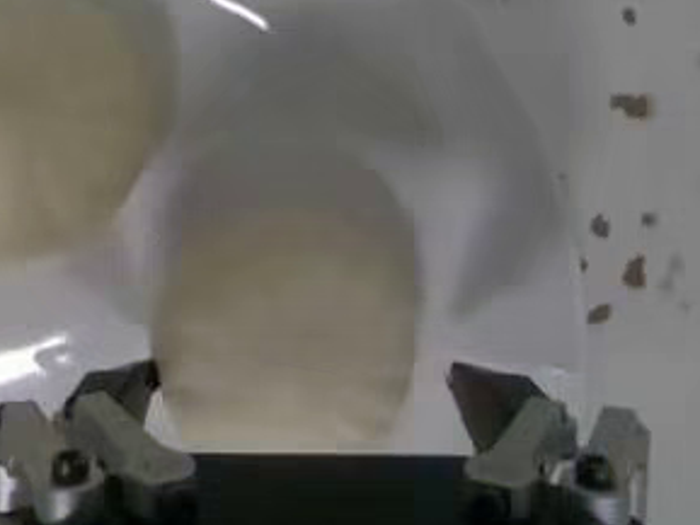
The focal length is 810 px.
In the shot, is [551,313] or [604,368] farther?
[604,368]

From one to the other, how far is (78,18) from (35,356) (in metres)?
0.105

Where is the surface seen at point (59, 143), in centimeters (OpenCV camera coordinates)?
(-8.1, -3.3, 21.5)

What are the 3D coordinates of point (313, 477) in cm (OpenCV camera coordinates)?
(-0.8, 4.2, 16.3)

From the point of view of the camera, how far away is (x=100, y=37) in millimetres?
222

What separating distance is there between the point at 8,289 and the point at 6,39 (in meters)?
0.077

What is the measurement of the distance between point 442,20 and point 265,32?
0.053 meters

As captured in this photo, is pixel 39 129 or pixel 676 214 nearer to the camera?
pixel 39 129

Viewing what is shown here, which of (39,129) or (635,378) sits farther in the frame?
(635,378)

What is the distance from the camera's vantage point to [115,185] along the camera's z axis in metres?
0.227

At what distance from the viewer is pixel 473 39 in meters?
0.237

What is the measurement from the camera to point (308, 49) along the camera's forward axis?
0.785 ft

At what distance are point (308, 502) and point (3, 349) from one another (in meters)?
0.133

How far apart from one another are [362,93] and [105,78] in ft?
0.252

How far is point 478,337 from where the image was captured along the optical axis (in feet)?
0.848

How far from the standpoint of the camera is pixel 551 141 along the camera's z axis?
27.2cm

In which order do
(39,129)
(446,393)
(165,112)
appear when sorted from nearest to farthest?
1. (39,129)
2. (165,112)
3. (446,393)

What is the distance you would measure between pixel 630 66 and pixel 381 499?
0.607 ft

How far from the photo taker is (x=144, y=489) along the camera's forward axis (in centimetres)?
14.6

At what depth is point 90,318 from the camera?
247 mm

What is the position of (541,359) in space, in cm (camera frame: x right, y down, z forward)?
(5.8, 2.9, 26.0)

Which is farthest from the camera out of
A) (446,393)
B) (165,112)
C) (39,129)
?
(446,393)

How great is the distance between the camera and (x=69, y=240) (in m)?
0.231
